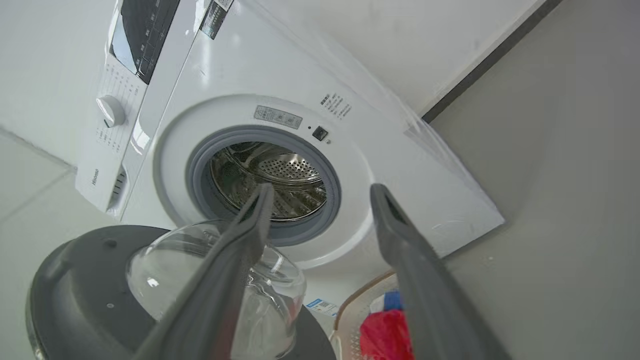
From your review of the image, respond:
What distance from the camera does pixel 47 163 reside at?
1.154m

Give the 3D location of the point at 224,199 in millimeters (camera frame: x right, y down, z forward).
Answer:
(-250, 59, 669)

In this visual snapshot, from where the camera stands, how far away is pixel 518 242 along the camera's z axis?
0.526m

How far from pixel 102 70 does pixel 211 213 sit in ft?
1.131

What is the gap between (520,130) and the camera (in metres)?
0.666

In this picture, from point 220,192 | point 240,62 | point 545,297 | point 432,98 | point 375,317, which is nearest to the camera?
point 240,62

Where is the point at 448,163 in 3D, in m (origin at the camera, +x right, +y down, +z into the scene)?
(0.271, -0.029, 0.509)

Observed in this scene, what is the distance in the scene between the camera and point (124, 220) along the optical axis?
0.597 metres

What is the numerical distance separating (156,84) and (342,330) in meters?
0.675

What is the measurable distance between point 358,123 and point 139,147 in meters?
0.420

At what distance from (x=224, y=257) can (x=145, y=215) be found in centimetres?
63.8

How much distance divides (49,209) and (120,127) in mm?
988

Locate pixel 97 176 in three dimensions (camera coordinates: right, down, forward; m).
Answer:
(-0.485, -0.002, 0.536)

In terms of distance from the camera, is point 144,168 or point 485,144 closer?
point 144,168

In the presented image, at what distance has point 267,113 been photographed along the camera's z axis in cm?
43.6

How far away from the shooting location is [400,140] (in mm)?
434

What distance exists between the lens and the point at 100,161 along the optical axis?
20.12 inches

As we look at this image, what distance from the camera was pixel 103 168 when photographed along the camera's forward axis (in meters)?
0.520

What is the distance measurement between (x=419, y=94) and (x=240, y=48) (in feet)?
2.649

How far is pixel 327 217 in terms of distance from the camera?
0.579 m

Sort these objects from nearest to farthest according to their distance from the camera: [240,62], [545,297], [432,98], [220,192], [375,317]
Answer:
1. [240,62]
2. [545,297]
3. [375,317]
4. [220,192]
5. [432,98]

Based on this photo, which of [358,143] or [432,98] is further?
[432,98]
